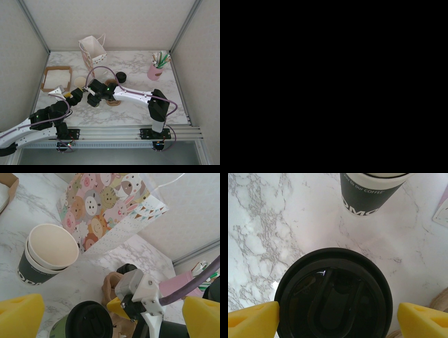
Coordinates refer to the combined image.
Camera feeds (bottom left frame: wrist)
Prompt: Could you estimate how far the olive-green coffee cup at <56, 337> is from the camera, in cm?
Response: 24.9 centimeters

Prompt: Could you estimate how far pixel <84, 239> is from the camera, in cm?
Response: 39.5 centimeters

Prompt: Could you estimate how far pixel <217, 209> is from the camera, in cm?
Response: 69.2 centimeters

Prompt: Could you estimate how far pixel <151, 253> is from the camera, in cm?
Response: 80.8 centimeters

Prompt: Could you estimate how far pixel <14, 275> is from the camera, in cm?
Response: 30.4 centimeters

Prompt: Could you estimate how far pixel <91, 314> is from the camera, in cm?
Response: 23.9 centimeters

